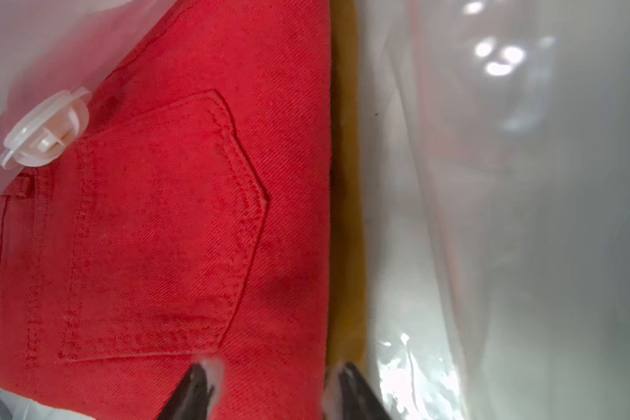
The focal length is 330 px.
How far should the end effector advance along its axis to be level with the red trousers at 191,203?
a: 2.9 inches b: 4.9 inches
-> a
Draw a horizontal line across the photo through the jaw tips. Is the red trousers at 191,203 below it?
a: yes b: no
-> b
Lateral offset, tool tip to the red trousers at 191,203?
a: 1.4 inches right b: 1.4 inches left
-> b
